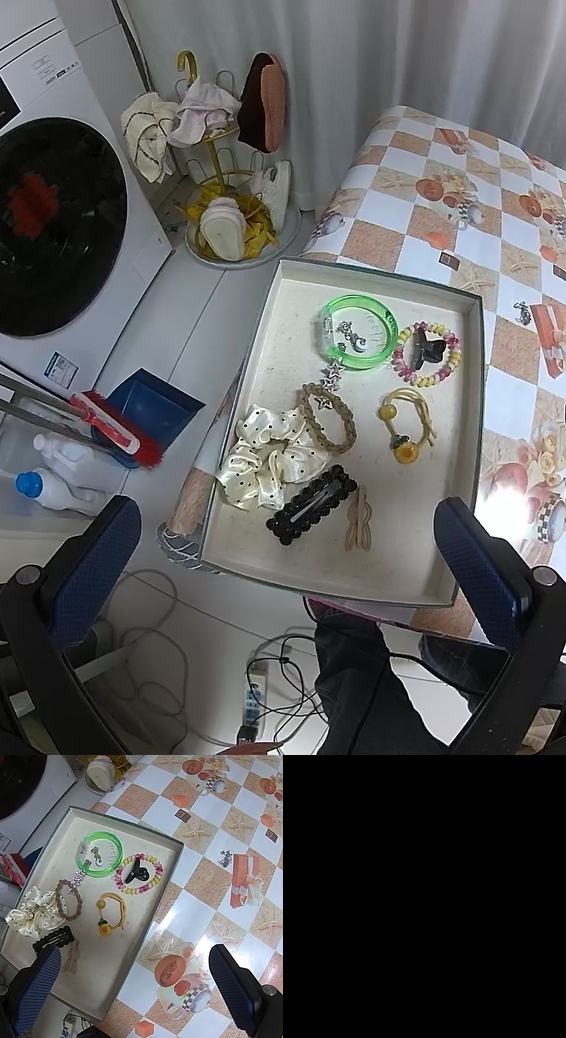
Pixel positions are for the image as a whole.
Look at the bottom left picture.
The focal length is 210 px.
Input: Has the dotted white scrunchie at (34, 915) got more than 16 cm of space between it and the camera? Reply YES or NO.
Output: YES.
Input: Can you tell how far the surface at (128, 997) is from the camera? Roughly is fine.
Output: Estimated at 30 cm.
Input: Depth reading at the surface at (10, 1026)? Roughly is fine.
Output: Looks like 5 cm.
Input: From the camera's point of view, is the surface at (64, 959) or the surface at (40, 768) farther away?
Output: The surface at (40, 768) is deeper.
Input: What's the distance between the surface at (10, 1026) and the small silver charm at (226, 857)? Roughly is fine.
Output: My estimate is 35 cm.
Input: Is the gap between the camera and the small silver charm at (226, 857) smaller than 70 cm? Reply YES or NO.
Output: YES.
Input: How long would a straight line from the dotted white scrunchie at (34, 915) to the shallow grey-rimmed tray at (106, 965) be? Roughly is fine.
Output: Around 14 cm, point to point.
